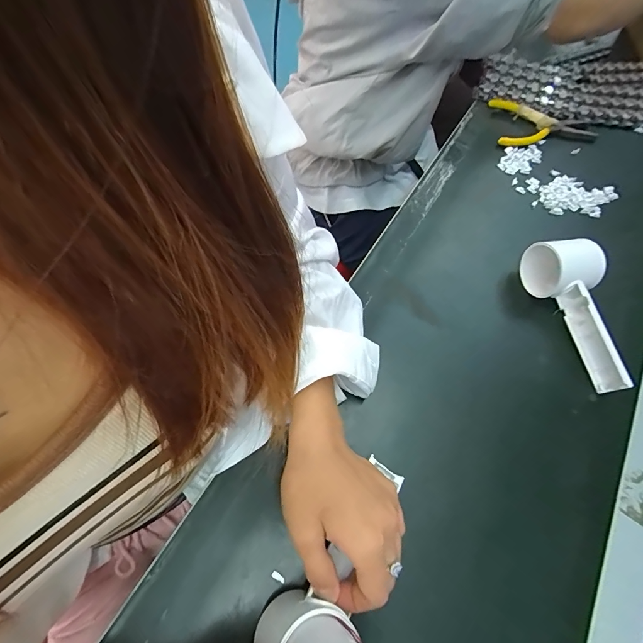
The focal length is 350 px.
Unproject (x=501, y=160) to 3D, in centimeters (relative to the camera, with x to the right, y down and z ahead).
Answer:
(24.5, -22.0, 48.2)

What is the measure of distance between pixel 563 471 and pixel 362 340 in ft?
0.727

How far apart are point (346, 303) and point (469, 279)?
16.8 cm

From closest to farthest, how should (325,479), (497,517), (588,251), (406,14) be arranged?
(325,479), (497,517), (588,251), (406,14)

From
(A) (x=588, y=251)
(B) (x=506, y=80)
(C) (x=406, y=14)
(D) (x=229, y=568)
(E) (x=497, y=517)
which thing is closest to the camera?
(D) (x=229, y=568)

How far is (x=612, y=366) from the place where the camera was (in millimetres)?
330

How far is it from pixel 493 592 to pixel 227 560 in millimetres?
225

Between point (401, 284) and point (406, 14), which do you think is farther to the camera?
point (406, 14)

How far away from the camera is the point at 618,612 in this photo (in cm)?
26.8

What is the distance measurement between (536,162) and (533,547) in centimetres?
45.7

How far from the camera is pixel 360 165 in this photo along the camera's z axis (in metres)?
0.662

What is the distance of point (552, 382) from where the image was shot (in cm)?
35.4

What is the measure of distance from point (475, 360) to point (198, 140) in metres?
0.343

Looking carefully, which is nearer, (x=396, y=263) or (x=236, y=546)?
(x=236, y=546)

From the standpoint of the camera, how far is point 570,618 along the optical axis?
27.4 cm

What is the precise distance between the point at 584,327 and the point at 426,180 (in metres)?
0.249

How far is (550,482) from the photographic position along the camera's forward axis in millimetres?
325

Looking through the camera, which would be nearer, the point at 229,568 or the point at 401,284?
the point at 229,568

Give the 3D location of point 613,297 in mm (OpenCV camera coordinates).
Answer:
(334, -27, 404)

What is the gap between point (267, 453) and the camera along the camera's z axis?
307mm

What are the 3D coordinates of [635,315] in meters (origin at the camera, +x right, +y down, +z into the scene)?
(0.355, -0.007, 0.400)

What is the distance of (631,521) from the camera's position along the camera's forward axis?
0.296m

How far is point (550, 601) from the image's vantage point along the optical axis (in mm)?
284
